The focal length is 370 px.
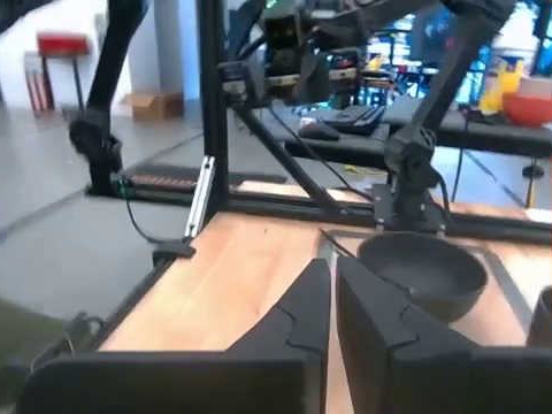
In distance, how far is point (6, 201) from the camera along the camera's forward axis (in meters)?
2.542

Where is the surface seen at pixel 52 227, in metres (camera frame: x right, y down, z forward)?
(-1.333, 0.121, 2.299)

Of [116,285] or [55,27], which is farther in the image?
[55,27]

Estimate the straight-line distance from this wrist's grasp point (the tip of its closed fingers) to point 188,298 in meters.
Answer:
0.405

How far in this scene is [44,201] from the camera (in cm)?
255.6

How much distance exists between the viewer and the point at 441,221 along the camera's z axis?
0.649m

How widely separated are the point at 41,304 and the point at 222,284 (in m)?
1.488

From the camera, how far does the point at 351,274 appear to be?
0.091m

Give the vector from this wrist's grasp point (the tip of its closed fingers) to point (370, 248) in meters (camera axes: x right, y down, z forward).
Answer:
(0.106, 0.035, 0.366)

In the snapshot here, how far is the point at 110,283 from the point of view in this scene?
1779 millimetres

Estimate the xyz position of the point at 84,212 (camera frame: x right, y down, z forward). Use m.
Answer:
(-1.243, 0.034, 2.500)

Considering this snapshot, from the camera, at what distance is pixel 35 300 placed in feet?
5.446

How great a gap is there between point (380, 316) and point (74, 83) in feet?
17.594

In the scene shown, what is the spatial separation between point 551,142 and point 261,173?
8.230ft

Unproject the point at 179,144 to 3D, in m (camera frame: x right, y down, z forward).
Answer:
(-1.062, -0.699, 4.237)

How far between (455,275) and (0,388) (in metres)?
0.804

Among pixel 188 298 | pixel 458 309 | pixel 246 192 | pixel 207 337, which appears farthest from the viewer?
pixel 246 192

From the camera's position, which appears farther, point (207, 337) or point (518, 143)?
point (518, 143)

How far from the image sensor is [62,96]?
4669 millimetres

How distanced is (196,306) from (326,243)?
24.8cm

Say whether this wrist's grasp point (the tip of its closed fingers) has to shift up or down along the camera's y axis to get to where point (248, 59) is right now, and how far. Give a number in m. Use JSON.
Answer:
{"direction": "up", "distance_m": 0.205}

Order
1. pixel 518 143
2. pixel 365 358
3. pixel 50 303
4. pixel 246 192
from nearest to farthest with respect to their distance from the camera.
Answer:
pixel 365 358, pixel 246 192, pixel 518 143, pixel 50 303

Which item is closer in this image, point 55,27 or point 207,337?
point 207,337

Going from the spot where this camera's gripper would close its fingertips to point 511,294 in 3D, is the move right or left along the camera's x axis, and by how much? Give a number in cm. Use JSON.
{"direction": "right", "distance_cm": 30.9}

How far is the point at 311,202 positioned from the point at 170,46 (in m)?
4.882

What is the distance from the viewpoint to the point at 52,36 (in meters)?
4.399

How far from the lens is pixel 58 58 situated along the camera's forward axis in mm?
4504
